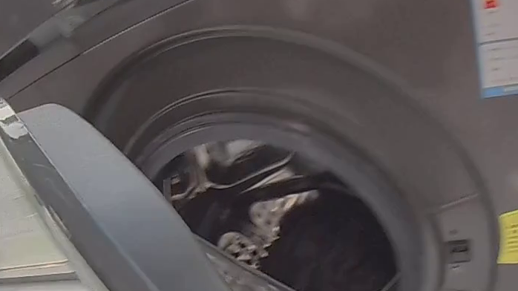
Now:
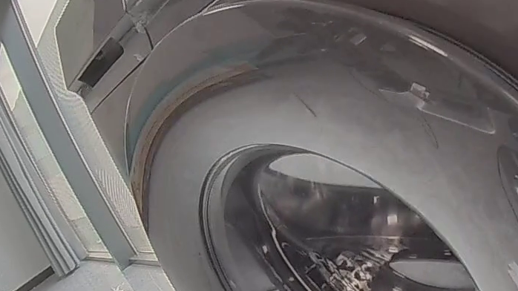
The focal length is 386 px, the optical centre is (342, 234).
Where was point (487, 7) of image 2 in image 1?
[397, 44]
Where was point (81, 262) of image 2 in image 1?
out of view
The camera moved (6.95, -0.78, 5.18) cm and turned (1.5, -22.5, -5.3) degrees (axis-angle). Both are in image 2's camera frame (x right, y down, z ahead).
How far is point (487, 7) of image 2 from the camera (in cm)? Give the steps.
In image 1: (397, 44)
Lens distortion: too large to triangulate
Depth ≈ 15.4 cm
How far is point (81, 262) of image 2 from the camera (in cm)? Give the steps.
In image 1: out of view, so can't triangulate
Depth ≈ 304.6 cm
